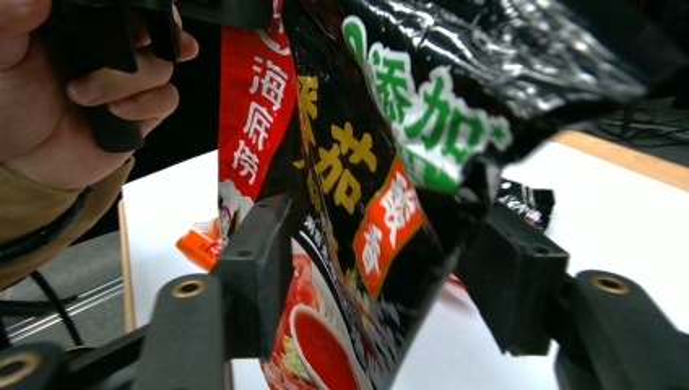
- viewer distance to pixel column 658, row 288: 27 cm
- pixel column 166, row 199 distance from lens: 47 cm
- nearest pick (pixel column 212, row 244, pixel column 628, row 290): Pixel column 628, row 290
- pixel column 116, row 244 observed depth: 150 cm
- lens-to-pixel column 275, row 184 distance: 15 cm
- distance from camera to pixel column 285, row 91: 13 cm
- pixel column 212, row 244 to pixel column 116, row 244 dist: 141 cm
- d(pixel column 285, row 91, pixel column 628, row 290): 12 cm
